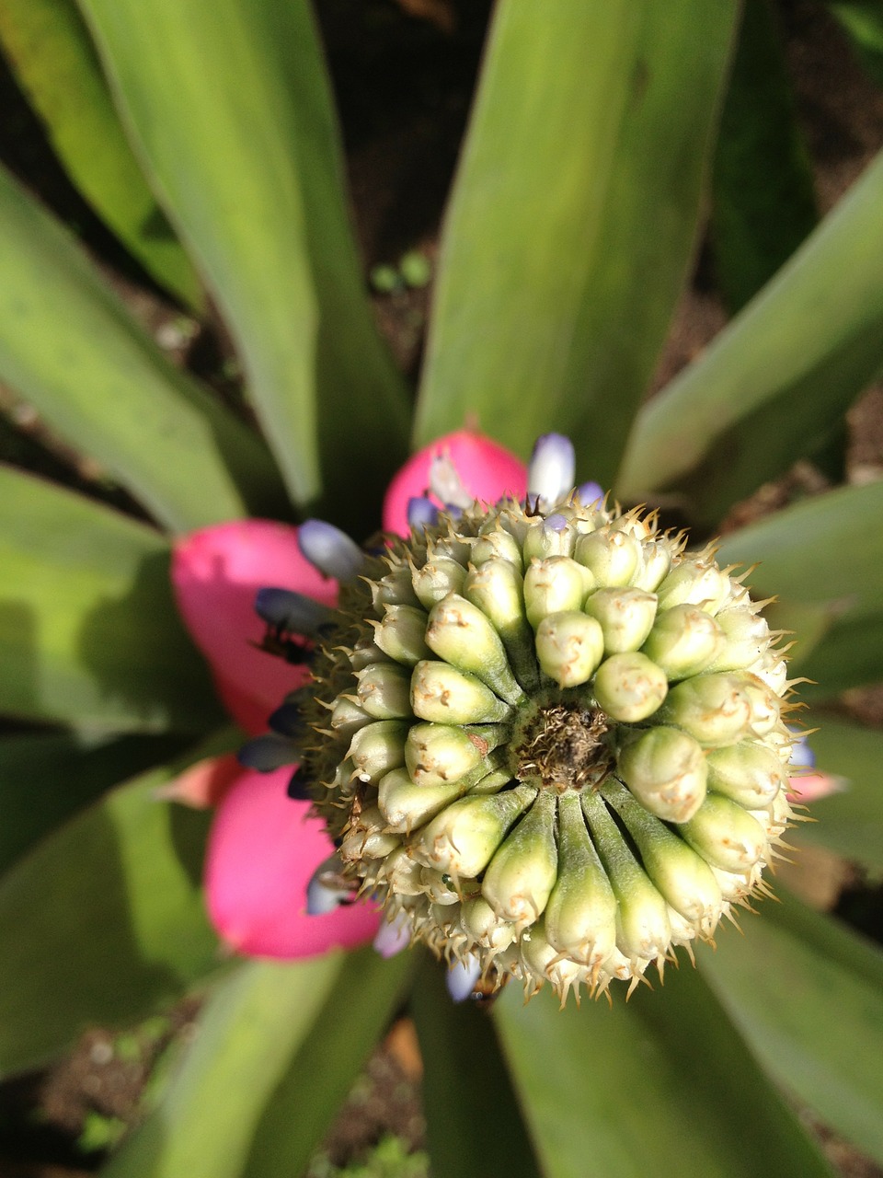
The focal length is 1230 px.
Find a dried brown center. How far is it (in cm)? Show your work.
Position in the image: (563, 747)
Edge pixels: (515, 751), (608, 744)
Size in the image = sqrt((608 - 515)^2 + (751 - 744)^2) = 93 px
Physical size ≈ 1.1 cm
Depth = focal length * physical size / size in the image = 1230 * 1.1 / 93 = 14.5 cm
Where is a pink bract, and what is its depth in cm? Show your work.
Position in the image: (231, 606)
Edge pixels: (235, 520), (252, 732)
Size in the image = sqrt((252 - 235)^2 + (732 - 520)^2) = 213 px
Physical size ≈ 3.6 cm
Depth = focal length * physical size / size in the image = 1230 * 3.6 / 213 = 20.8 cm
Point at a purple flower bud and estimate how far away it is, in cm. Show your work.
Position in the image: (291, 611)
Edge pixels: (255, 600), (327, 622)
Size in the image = sqrt((327 - 255)^2 + (622 - 600)^2) = 75 px
Physical size ≈ 1.1 cm
Depth = focal length * physical size / size in the image = 1230 * 1.1 / 75 = 18.0 cm
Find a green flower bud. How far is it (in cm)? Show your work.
Position in the image: (579, 893)
Edge pixels: (570, 794), (589, 967)
Size in the image = sqrt((589 - 570)^2 + (967 - 794)^2) = 174 px
Physical size ≈ 2.0 cm
Depth = focal length * physical size / size in the image = 1230 * 2.0 / 174 = 14.1 cm
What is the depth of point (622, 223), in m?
0.222
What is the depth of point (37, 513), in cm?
22.5
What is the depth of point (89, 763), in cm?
28.5
